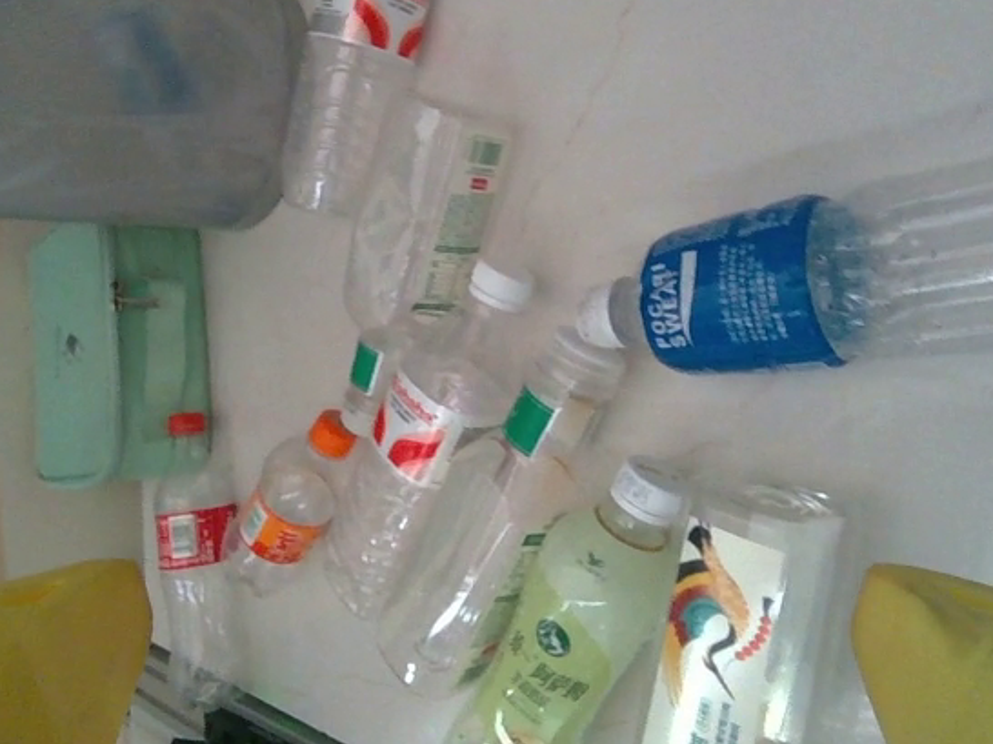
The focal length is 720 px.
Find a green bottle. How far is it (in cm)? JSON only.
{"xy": [593, 603], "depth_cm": 30.1}
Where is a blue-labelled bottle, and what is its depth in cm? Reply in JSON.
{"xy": [953, 259], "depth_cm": 26.4}
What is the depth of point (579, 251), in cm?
37.9
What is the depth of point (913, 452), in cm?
27.2
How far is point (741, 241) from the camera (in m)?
0.260
